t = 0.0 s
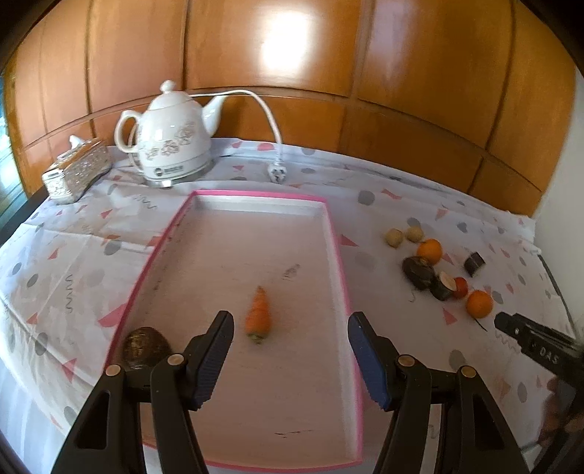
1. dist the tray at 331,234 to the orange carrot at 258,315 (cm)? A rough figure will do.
12 centimetres
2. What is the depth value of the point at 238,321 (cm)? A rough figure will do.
18 centimetres
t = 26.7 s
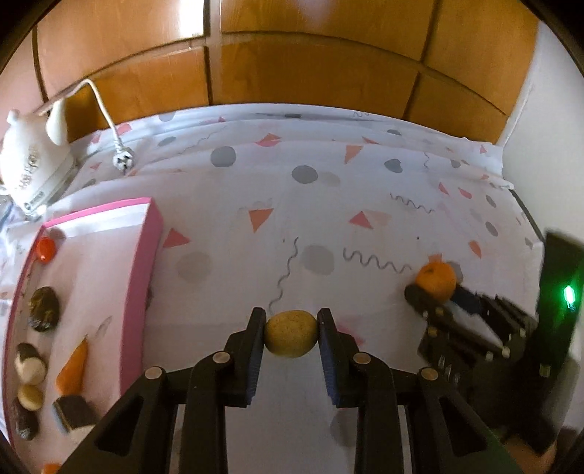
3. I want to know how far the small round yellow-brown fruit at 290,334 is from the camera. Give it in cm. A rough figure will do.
10 centimetres
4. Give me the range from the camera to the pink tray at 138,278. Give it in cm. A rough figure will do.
14 centimetres
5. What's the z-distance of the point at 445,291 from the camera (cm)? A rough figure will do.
15 centimetres
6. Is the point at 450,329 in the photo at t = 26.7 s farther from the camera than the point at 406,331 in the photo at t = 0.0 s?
no
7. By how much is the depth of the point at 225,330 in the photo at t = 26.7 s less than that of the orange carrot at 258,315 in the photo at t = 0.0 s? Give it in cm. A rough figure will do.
3 centimetres
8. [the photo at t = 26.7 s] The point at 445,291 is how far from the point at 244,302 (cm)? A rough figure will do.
16 centimetres
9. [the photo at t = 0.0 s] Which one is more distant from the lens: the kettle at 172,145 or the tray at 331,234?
the kettle
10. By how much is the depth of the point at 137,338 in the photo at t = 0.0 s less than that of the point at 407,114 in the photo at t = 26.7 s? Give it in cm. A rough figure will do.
25 centimetres
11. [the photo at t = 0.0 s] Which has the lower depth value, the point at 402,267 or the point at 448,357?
the point at 448,357
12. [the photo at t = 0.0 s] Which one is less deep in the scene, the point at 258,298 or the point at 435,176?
the point at 258,298
